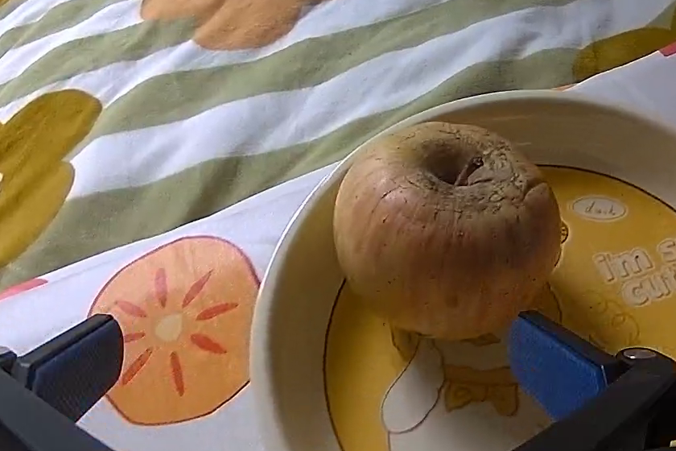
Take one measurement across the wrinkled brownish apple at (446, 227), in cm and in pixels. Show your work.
True size: about 6.9 cm
Edges: (364, 304), (525, 154)
Apparent size = sqrt((525 - 364)^2 + (304 - 154)^2) = 220 px
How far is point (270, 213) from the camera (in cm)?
26.4
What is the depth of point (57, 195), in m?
0.523
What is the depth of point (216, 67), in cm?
62.0
